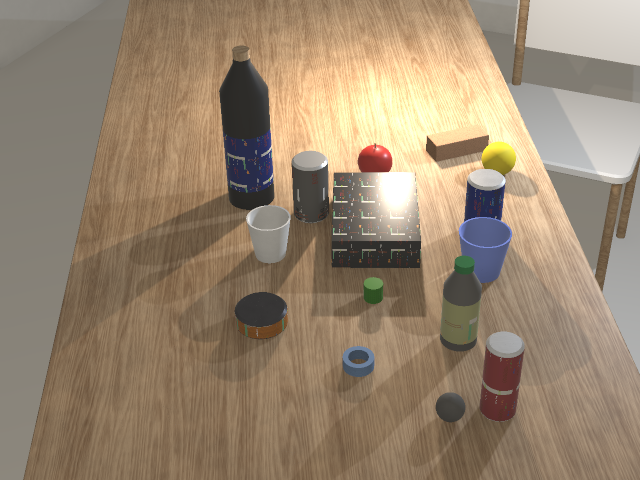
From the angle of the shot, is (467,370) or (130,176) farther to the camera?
(130,176)

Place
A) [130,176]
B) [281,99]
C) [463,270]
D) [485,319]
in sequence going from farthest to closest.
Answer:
[281,99] > [130,176] > [485,319] > [463,270]

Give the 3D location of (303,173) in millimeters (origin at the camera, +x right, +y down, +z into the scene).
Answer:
(-30, -119, 1796)

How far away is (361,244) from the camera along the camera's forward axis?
5.649 feet

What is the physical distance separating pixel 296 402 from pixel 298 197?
46.7 centimetres

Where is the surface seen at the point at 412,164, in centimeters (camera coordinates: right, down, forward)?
(18.6, -15.2, 202.1)

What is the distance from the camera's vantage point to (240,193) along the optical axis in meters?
1.885

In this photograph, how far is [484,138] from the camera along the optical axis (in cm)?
203.7

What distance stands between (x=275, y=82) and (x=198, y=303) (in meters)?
0.797

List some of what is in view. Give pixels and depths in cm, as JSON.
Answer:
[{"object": "bottle", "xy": [461, 306], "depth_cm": 152.1}]

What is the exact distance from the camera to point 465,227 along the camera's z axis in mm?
1714

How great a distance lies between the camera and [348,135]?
211.9 cm

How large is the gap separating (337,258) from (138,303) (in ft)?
1.141

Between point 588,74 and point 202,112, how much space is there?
7.544 feet

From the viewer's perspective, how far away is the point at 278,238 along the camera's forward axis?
68.19 inches

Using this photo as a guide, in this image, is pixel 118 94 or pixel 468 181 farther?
pixel 118 94

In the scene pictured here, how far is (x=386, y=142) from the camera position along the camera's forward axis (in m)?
2.092

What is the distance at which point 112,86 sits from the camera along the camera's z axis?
7.613 ft
